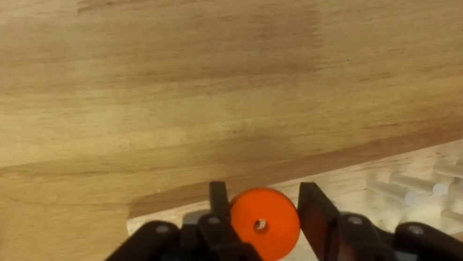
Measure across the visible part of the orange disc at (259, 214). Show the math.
True size ≈ 3.7 cm
Endpoints: (239, 194), (293, 247)
Size in pixels = √((293 - 239)² + (247 - 194)²) = 76 px
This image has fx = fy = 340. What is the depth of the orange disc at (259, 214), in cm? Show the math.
Depth = focal length · true size / size in pixels = 340 · 3.7 / 76 = 16.6 cm
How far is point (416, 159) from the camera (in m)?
0.208
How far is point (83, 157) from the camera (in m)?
0.200
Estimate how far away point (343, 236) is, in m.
0.116
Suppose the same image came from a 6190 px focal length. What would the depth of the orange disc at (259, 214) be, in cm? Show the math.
Depth = focal length · true size / size in pixels = 6190 · 3.7 / 76 = 301.4 cm
